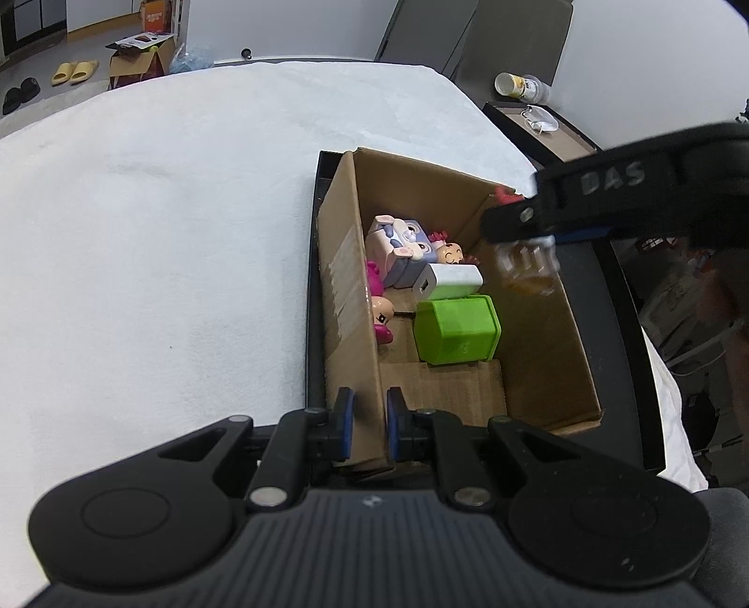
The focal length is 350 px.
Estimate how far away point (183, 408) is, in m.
0.206
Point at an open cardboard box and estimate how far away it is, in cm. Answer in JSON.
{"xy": [539, 337], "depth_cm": 23.8}
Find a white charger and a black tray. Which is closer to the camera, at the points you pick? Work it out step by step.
White charger: pixel (452, 281), depth ~ 26.0 cm
Black tray: pixel (623, 328), depth ~ 38.2 cm
Comparison: 26.0 < 38.2
Closer to the camera: white charger
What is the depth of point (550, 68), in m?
0.739
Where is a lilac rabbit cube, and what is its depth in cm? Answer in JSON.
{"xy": [398, 239], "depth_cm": 26.3}
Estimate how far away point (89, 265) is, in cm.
22.6
